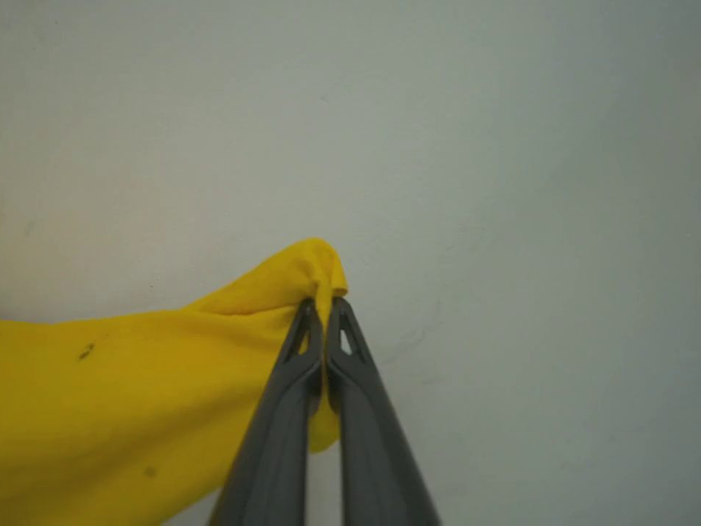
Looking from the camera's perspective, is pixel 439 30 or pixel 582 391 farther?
pixel 582 391

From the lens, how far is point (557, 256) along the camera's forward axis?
20.0 cm

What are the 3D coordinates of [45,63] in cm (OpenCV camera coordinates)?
(-12.8, -8.4, 13.9)

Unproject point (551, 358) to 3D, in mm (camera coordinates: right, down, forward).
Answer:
(119, 57, 221)

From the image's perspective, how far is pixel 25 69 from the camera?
138 millimetres

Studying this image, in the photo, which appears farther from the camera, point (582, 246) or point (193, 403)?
point (582, 246)

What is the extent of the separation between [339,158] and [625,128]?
0.529ft

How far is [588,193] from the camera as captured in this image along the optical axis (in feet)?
0.628

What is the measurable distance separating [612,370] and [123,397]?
0.273 metres

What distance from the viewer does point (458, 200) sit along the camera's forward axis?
18.3 centimetres

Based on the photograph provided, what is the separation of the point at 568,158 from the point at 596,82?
0.044 m

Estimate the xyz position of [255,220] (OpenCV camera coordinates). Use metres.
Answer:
(-0.047, -0.020, 0.173)

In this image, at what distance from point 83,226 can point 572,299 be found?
0.851ft

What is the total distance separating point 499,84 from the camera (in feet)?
0.559

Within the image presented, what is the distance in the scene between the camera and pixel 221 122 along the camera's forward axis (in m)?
0.157

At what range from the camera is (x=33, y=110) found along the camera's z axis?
0.144 meters

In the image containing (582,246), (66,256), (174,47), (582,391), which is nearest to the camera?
(174,47)

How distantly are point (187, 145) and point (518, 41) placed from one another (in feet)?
0.527

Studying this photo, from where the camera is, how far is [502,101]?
0.566 ft

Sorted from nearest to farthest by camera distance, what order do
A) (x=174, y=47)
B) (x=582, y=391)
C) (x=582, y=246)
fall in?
(x=174, y=47)
(x=582, y=246)
(x=582, y=391)

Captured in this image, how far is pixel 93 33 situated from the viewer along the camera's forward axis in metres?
0.138

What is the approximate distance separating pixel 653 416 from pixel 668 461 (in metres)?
0.054

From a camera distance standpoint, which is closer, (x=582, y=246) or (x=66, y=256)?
(x=66, y=256)
